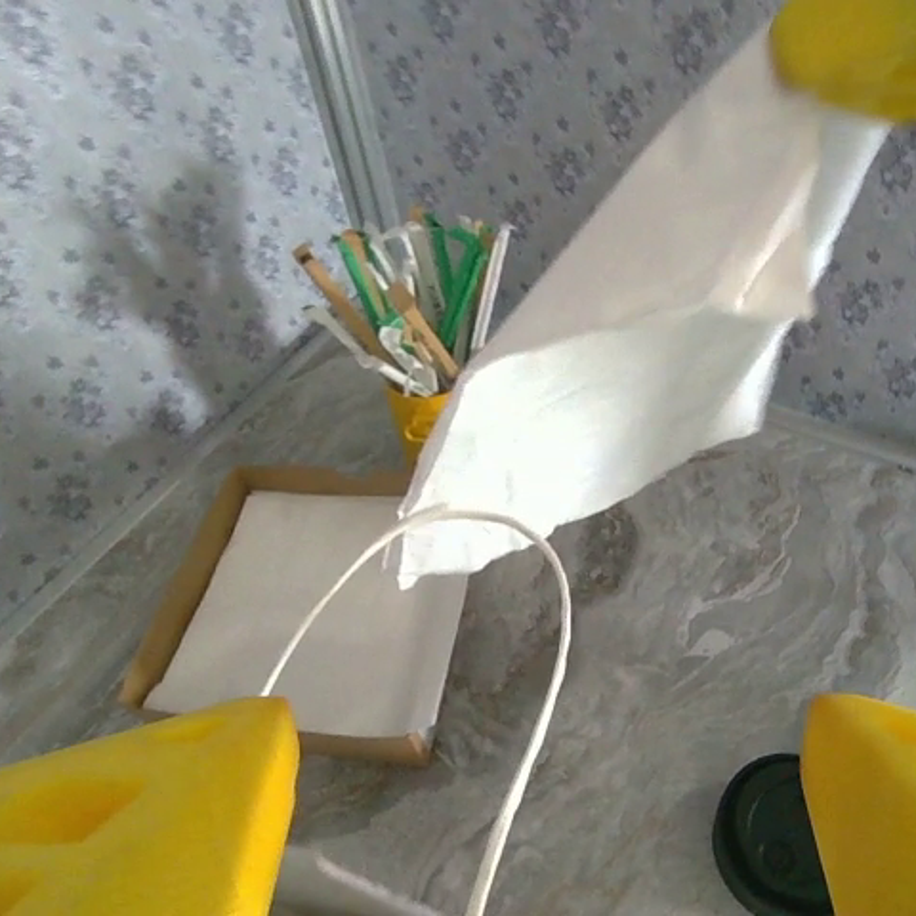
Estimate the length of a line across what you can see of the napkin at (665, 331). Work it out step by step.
Actual size ≈ 13.8 cm
Edges: (514, 516), (845, 113)
Apparent size = √((845 − 514)² + (516 − 113)²) = 522 px
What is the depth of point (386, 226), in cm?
86.7
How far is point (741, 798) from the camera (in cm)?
43.6
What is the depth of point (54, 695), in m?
0.57
